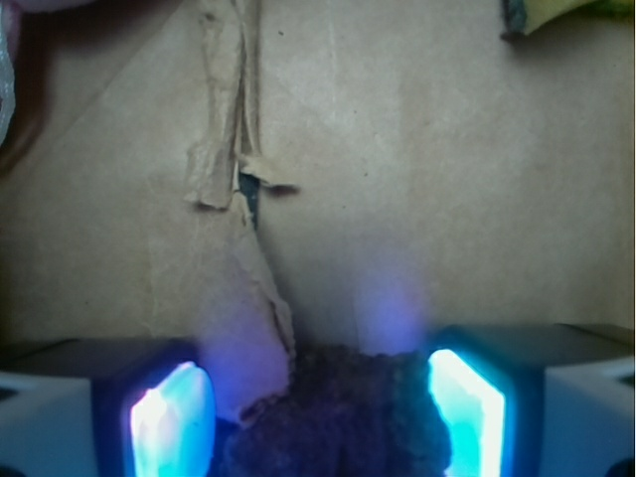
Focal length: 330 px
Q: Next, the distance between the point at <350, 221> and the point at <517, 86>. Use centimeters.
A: 4.3 cm
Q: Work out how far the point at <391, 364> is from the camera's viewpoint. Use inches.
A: 2.5 in
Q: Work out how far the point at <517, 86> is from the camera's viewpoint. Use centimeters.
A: 6.1 cm
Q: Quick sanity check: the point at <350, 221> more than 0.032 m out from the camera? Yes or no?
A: yes
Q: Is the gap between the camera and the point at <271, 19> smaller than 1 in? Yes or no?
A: no
